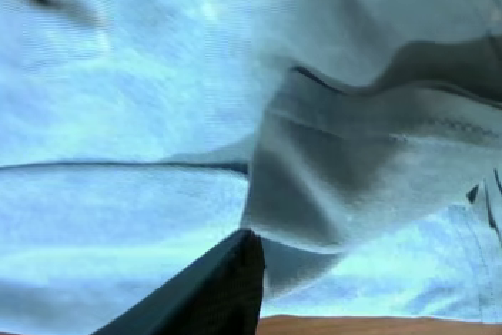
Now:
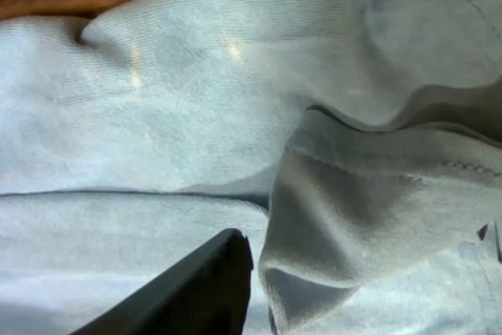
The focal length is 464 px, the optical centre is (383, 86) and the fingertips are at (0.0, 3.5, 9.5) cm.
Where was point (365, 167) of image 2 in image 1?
[350, 129]
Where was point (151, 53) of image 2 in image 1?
[119, 13]
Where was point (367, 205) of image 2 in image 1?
[352, 169]
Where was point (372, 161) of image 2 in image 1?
[357, 124]
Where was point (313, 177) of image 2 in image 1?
[295, 142]
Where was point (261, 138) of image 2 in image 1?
[242, 103]
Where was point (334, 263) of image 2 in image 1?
[318, 228]
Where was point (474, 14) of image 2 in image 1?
out of view
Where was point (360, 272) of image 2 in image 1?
[346, 238]
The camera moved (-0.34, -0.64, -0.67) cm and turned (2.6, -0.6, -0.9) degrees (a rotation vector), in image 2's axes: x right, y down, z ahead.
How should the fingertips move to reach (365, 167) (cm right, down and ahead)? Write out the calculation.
In image 1: (350, 129)
Lens distortion: small
With the camera's turn undone = (350, 129) rotated by (-2.6, 0.6, 0.9) degrees = (354, 150)
Parallax in y = 150 - 167 = -17 px
Pixels from centre = 150 - 86 = 64 px
Depth = (focal length · move down - pixels from centre · move ahead) / parallax = (464 · (-0.64) - 64 · (-0.67)) / (-17) = (-296.96 - (-42.88)) / (-17) = -254.08 / (-17) = 14.9 cm
Right of the camera = (x - centre x) · depth / focal length = (365 - 383) · 14.9 / 464 = -0.6 cm
Down from the camera = (y - centre y) · depth / focal length = (167 - 86) · 14.9 / 464 = 2.6 cm
From the fingertips = (right, down, depth) - fingertips = (-0.6, 2.6, 14.9) - (0.0, 3.5, 9.5) = (-0.6, -0.9, 5.4) cm
Between the fingers? no
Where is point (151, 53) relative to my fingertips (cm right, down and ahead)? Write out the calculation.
In image 1: (119, 13)
Lens distortion: small
With the camera's turn undone = (119, 13) rotated by (-2.6, 0.6, 0.9) degrees = (128, 31)
Parallax in x = 128 - 151 = -23 px
Pixels from centre = 128 - 383 = -255 px
Depth = (focal length · move right - pixels from centre · move ahead) / parallax = (464 · (-0.34) - (-255) · (-0.67)) / (-23) = (-157.76 - 170.85) / (-23) = -328.61 / (-23) = 14.3 cm
Right of the camera = (x - centre x) · depth / focal length = (151 - 383) · 14.3 / 464 = -7.2 cm
Down from the camera = (y - centre y) · depth / focal length = (53 - 86) · 14.3 / 464 = -1.0 cm
From the fingertips = (right, down, depth) - fingertips = (-7.2, -1.0, 14.3) - (0.0, 3.5, 9.5) = (-7.2, -4.5, 4.8) cm
Between the fingers? no
